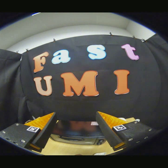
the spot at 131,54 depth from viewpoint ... 0.63 m
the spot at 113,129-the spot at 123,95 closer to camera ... The spot at 113,129
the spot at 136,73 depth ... 0.63 m
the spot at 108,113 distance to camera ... 0.68 m
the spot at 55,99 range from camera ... 0.79 m
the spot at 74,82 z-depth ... 0.73 m
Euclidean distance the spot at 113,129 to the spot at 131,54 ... 0.83 m
